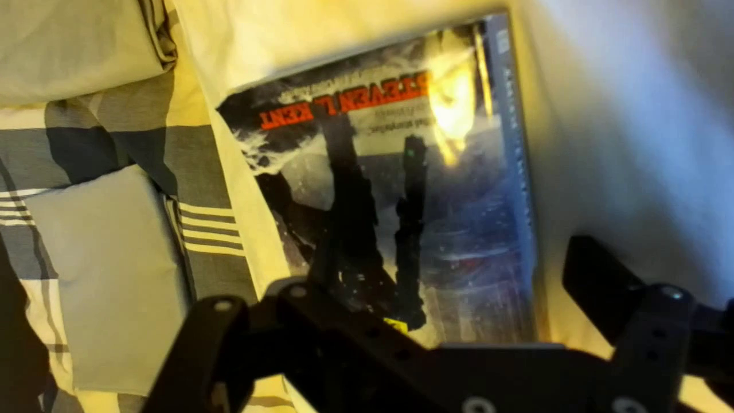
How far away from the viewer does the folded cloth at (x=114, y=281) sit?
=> about 39.1 centimeters
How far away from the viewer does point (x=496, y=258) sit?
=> about 14.2 centimeters
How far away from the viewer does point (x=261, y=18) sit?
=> about 18.1 centimeters
